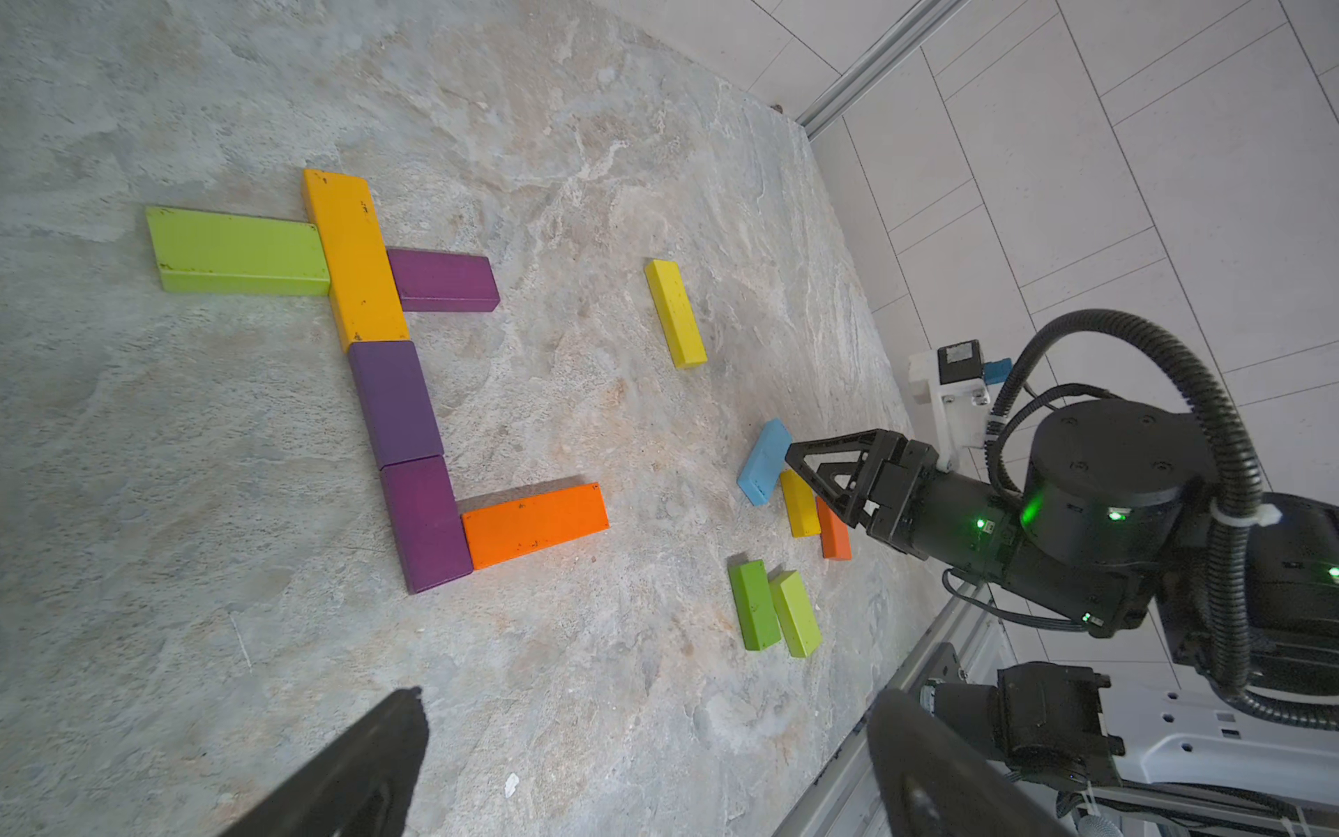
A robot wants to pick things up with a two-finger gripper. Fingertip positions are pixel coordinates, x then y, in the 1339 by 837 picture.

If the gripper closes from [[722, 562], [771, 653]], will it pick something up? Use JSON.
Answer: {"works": true}

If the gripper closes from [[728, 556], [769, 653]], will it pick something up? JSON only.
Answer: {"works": true}

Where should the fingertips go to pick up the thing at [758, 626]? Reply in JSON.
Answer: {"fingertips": [[740, 547], [761, 663]]}

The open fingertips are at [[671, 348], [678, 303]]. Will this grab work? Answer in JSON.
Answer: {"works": false, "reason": "too_narrow"}

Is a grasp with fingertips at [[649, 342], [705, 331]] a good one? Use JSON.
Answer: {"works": true}

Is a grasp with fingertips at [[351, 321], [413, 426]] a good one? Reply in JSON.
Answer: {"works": false, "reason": "too_narrow"}

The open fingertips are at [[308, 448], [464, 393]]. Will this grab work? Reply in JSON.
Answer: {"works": true}

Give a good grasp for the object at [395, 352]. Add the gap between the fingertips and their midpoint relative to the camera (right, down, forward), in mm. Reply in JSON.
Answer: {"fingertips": [[330, 416], [441, 382]], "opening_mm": 55, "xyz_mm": [-133, -20, 239]}

